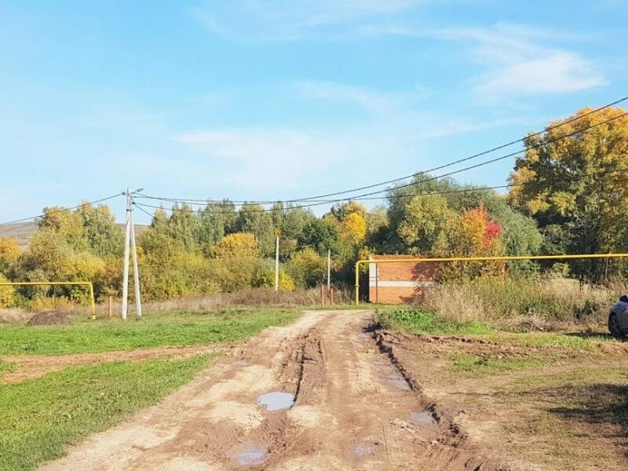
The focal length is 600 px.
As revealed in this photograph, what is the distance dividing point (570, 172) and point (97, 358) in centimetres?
3782

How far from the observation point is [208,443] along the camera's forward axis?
23.9 feet

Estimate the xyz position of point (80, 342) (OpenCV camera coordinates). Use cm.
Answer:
(-733, 336, 1891)

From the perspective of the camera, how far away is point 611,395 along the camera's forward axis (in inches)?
339

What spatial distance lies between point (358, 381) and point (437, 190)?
44.0 metres

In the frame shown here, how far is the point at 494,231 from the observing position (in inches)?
1495

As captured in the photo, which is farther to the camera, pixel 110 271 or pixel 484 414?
pixel 110 271

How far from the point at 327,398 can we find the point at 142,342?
10.2 metres

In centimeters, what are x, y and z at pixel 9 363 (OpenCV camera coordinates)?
(-764, 322, 1512)

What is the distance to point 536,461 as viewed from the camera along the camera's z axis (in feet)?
19.8

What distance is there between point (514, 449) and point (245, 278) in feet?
141

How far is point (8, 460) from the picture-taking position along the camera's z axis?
21.5 feet

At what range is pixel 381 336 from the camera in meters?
17.5

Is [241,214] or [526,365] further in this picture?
[241,214]

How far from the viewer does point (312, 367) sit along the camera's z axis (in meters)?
12.7

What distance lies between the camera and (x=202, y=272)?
49219 millimetres

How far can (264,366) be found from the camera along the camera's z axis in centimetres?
1317

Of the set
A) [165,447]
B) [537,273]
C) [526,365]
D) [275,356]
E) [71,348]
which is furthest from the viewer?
[537,273]

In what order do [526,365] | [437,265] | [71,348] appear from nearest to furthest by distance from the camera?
1. [526,365]
2. [71,348]
3. [437,265]

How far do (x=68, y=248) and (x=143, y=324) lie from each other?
36.1 metres

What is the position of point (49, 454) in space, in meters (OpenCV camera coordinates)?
(-2.95, 2.44, 6.72)

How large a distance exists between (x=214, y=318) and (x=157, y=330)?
6495 millimetres

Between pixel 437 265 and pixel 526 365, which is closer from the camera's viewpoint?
pixel 526 365
